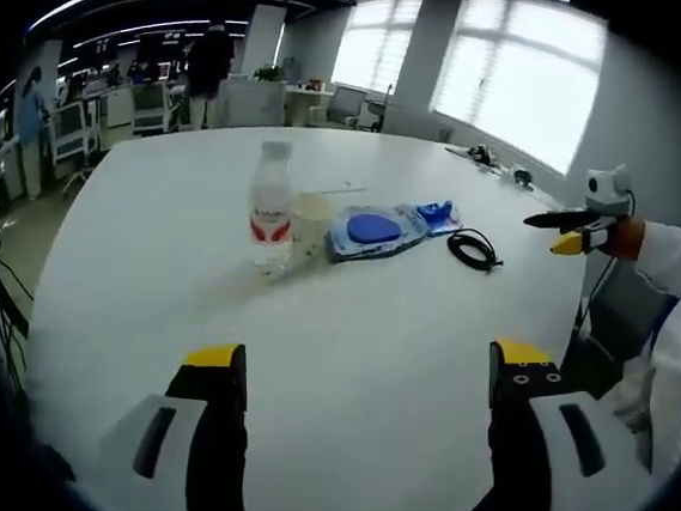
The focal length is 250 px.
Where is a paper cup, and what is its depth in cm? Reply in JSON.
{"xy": [314, 208], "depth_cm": 33.3}
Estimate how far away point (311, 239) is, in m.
0.327
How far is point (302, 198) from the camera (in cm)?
34.4
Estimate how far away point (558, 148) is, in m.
1.706
